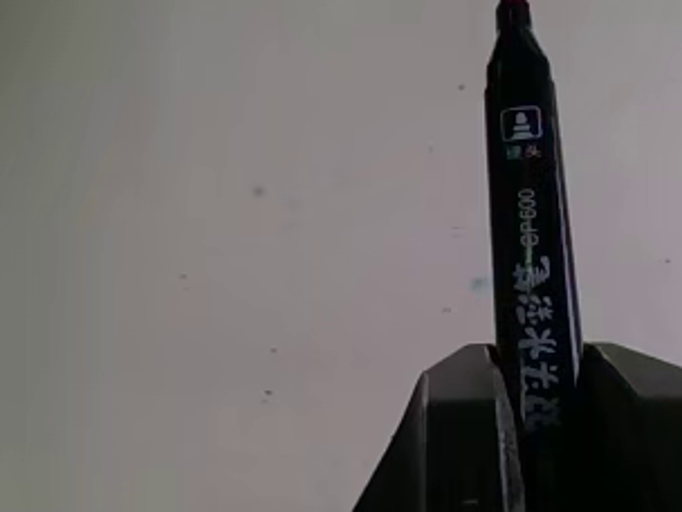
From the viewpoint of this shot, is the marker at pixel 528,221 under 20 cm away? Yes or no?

Yes.

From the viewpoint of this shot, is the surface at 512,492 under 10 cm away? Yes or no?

Yes.

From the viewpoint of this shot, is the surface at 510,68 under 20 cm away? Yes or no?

Yes.

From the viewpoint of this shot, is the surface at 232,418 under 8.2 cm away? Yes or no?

No.

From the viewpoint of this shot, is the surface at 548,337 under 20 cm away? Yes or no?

Yes.

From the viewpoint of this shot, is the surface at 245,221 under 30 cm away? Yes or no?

Yes.

